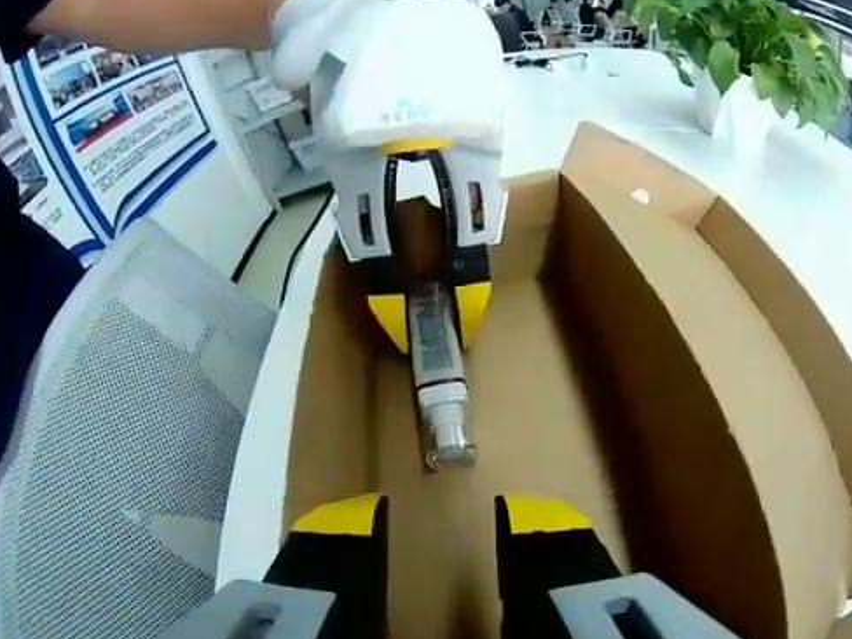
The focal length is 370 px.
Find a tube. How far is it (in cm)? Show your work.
Location: (435, 346)
Edge pixels: (414, 379), (464, 372)
Size in the image = √((464 - 414)² + (379 - 372)²) = 50 px
Real size ≈ 2.8 cm
Distance from the camera = focal length · real size / size in the image = 370 · 2.8 / 50 = 20.7 cm
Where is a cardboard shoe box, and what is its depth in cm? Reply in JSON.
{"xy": [660, 381], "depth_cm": 14.1}
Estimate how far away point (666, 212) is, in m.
0.24
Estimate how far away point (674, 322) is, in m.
0.12
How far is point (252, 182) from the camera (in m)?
1.97
